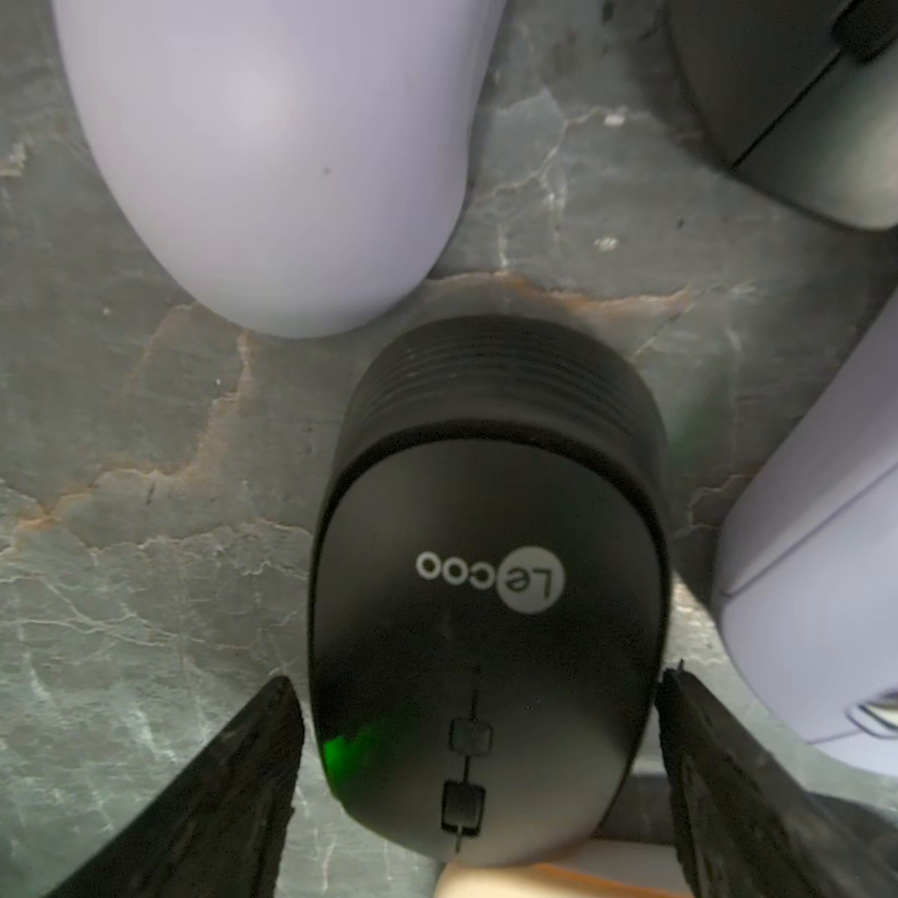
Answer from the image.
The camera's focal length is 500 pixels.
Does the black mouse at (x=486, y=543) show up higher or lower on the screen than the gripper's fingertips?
Higher
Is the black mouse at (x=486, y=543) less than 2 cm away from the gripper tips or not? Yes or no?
No
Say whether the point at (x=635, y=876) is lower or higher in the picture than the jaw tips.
Lower
